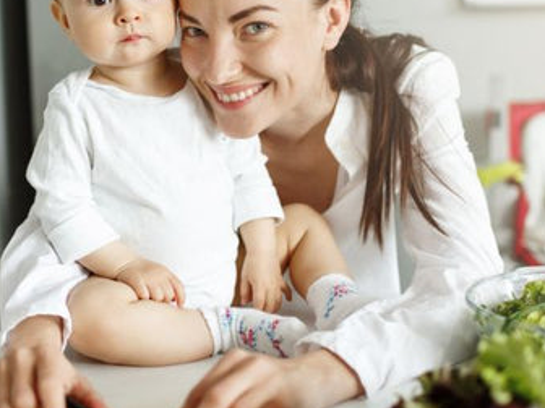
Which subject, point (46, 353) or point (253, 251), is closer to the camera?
point (46, 353)

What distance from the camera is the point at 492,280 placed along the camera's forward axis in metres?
0.74

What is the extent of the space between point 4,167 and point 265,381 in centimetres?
155

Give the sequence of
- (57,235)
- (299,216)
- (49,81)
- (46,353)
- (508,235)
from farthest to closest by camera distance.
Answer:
(508,235) → (49,81) → (299,216) → (57,235) → (46,353)

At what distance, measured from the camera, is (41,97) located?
71.8 inches

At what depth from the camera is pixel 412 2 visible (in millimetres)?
2391

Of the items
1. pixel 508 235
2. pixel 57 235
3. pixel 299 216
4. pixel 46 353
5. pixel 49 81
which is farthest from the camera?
pixel 508 235

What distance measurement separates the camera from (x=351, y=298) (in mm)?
808

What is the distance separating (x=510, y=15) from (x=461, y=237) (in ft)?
6.44

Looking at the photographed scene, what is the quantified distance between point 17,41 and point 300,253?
1.32m

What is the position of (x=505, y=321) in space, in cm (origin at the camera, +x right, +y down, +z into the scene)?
(18, 9, 64)

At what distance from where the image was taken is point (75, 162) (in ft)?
2.65

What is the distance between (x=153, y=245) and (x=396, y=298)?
25 centimetres

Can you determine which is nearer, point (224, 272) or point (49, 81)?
point (224, 272)

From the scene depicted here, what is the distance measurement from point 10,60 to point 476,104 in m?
1.47

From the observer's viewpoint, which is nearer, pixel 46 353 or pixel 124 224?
pixel 46 353

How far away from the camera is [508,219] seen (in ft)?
7.79

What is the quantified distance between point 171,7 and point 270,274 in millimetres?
310

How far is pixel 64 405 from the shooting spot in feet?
1.89

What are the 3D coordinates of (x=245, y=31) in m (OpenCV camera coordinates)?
(-0.03, -0.17, 0.79)

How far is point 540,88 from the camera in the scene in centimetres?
273

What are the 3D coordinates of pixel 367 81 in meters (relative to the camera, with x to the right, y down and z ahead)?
(0.12, -0.15, 0.99)

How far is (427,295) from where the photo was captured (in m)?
0.78
